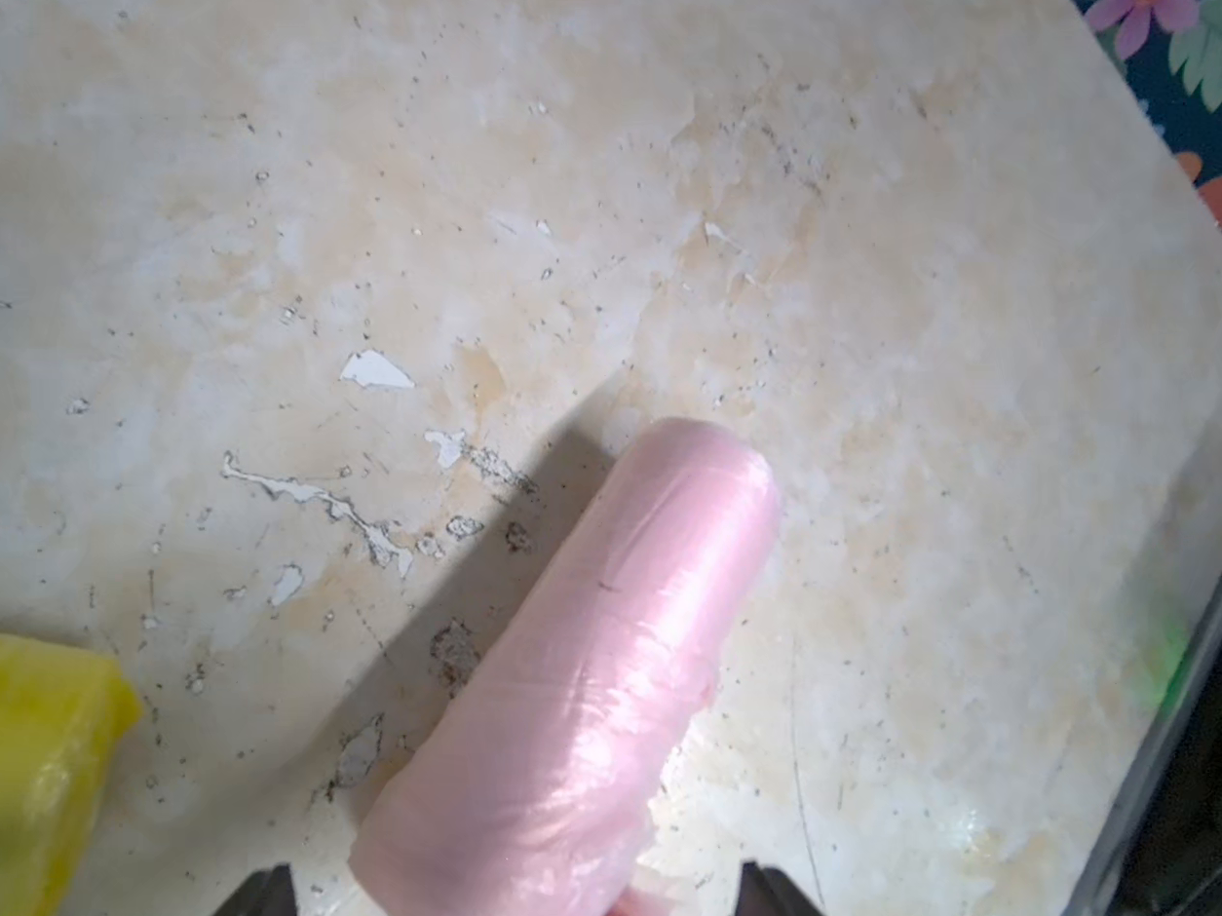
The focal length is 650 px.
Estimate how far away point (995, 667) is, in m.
0.259
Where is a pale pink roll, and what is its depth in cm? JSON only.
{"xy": [504, 837], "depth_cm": 13.6}
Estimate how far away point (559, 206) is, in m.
0.228
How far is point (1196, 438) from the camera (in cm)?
33.9
